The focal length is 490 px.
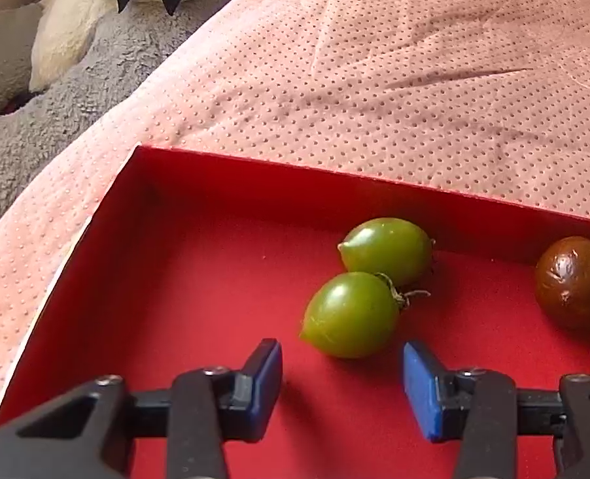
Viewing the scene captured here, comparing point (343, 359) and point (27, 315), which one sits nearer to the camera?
point (343, 359)

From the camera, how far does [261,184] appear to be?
20.4 cm

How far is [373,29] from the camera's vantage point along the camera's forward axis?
307mm

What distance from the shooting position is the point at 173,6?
0.629m

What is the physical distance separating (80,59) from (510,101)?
0.648 meters

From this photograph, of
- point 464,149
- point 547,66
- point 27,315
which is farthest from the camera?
point 547,66

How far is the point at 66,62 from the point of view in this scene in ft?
2.229

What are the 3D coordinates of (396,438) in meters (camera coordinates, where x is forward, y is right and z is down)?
(0.159, 0.035, 0.071)

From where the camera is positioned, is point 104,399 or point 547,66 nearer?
point 104,399

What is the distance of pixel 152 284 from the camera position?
0.641 feet

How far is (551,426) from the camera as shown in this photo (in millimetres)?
86

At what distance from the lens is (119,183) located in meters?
0.191

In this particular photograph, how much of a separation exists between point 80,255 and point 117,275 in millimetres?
26

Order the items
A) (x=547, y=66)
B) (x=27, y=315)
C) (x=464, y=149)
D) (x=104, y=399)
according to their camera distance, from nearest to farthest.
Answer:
1. (x=104, y=399)
2. (x=27, y=315)
3. (x=464, y=149)
4. (x=547, y=66)

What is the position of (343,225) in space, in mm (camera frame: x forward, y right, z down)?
(209, 21, -6)

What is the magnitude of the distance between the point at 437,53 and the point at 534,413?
26.3cm

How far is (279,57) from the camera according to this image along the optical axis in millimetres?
292

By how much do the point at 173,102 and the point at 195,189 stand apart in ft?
0.280

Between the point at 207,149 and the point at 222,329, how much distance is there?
0.342 feet

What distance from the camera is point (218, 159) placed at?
19.9 centimetres

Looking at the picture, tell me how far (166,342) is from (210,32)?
256mm

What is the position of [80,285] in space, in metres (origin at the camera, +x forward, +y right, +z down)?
(0.172, -0.082, 0.017)

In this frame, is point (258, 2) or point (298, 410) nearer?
point (298, 410)
